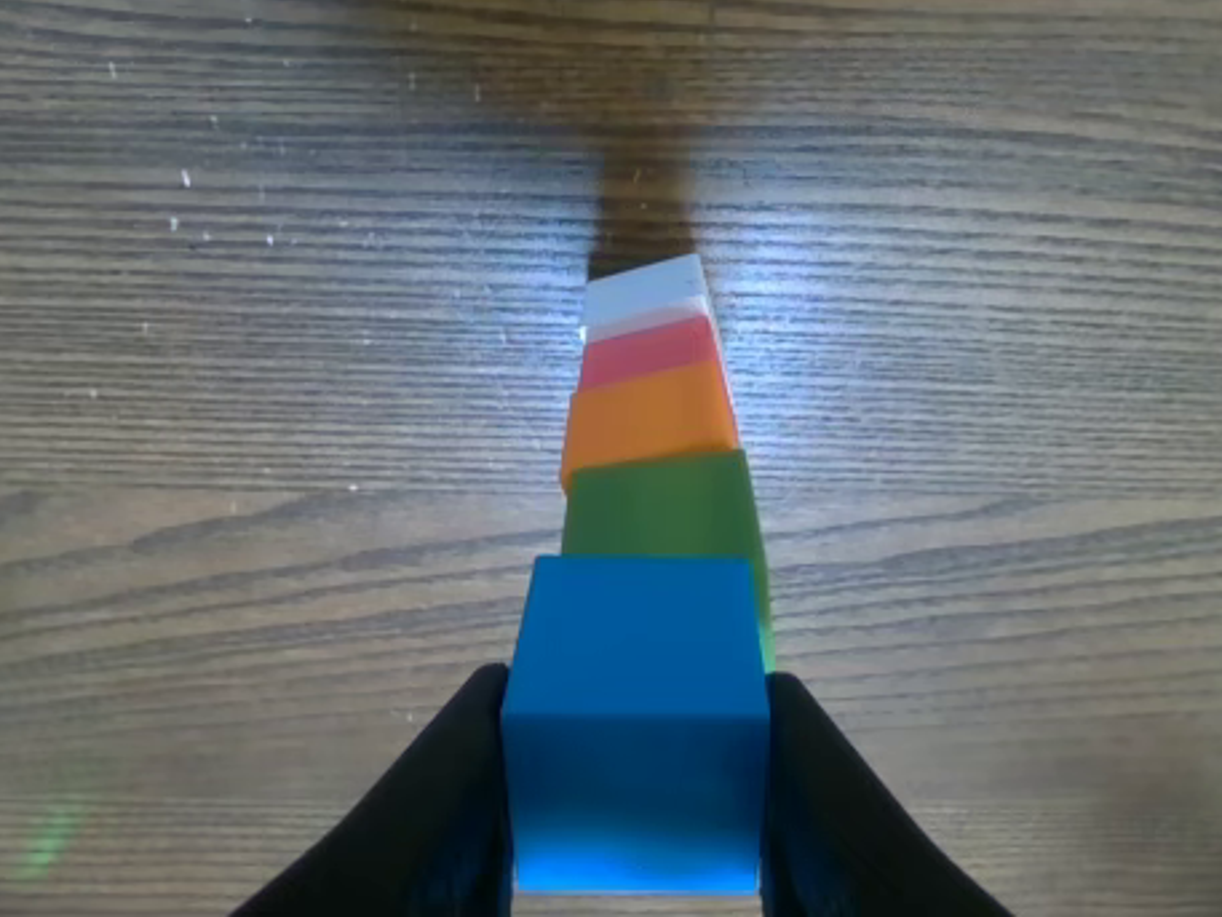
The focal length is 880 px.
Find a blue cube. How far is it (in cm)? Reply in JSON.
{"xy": [637, 717], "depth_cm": 7.9}
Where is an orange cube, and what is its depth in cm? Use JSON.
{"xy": [675, 407], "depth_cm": 14.5}
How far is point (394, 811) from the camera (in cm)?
6.6
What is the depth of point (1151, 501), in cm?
22.6
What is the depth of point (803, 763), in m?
0.073
